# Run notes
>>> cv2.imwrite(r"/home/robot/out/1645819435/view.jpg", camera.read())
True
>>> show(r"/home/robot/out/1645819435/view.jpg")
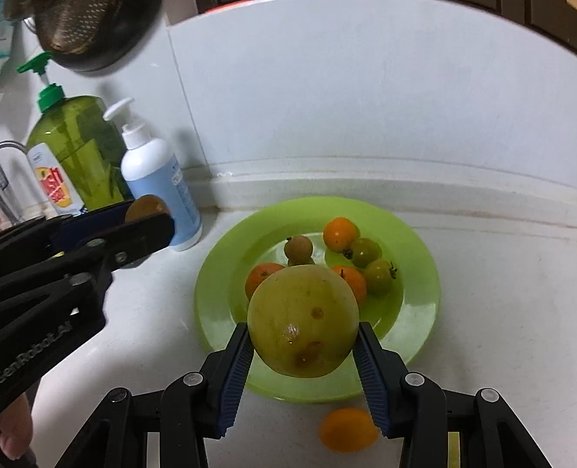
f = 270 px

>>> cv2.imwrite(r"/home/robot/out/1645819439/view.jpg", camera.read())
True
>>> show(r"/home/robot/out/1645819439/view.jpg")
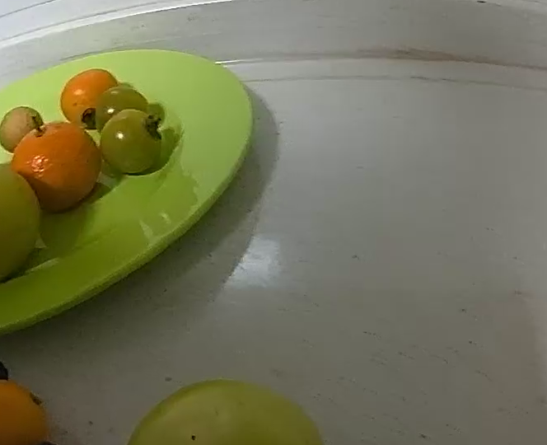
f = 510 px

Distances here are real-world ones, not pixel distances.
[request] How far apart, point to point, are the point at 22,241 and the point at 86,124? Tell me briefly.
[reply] approx 97 mm
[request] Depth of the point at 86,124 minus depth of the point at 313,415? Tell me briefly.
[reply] Roughly 109 mm farther from the camera.
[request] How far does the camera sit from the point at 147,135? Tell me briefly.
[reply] Roughly 217 mm from the viewpoint.
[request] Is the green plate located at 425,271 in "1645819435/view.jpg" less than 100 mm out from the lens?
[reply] No
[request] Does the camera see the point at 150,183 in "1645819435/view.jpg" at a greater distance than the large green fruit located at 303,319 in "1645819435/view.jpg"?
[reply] Yes
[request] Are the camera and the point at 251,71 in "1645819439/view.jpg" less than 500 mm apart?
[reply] Yes
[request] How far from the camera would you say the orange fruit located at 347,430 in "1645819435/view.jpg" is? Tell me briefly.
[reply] It's about 127 mm away.
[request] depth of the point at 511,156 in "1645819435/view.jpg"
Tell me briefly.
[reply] 227 mm or so.
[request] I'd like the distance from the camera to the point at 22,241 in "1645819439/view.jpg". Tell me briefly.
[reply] Roughly 173 mm from the viewpoint.
